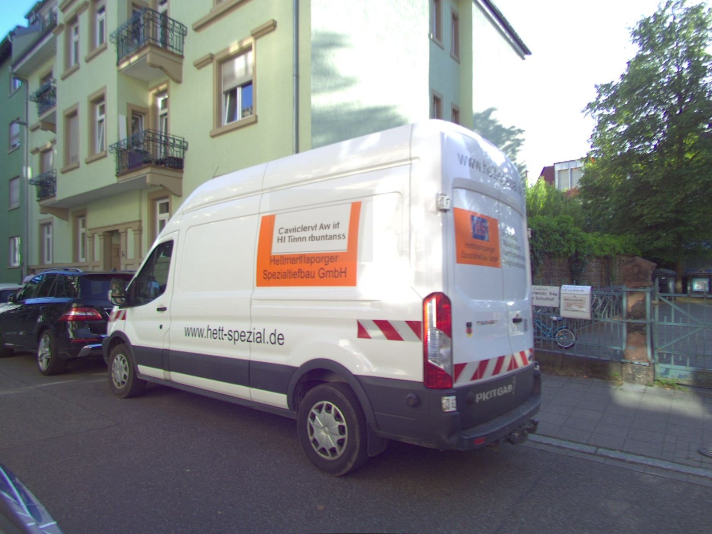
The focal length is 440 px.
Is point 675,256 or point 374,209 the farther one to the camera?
point 675,256

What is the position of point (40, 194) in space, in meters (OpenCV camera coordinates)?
(-14.48, -3.25, 20.61)

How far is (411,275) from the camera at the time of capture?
3073mm

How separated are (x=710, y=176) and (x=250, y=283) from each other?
20.5 m

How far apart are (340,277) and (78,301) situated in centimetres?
556

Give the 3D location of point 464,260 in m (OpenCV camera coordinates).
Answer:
(0.77, -0.04, 3.12)

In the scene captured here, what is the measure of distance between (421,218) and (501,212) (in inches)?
37.7

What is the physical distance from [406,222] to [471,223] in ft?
1.57

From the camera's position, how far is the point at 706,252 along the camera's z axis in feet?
64.0

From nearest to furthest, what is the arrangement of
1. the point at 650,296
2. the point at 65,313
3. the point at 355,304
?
the point at 355,304 < the point at 650,296 < the point at 65,313

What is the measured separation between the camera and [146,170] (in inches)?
491

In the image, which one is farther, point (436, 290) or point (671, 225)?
point (671, 225)

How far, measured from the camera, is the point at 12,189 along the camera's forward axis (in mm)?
23856

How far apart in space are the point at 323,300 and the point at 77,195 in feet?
50.6

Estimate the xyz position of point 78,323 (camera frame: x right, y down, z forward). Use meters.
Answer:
(-4.34, 0.86, 7.03)

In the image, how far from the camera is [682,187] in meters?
19.1

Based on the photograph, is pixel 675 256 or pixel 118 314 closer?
pixel 118 314

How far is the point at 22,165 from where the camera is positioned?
22554 millimetres

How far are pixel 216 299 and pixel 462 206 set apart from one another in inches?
103

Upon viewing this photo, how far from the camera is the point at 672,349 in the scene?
18.6 feet

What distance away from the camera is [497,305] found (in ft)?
11.2

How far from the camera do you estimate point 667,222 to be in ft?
67.0

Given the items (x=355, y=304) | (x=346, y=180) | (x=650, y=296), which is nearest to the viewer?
(x=355, y=304)
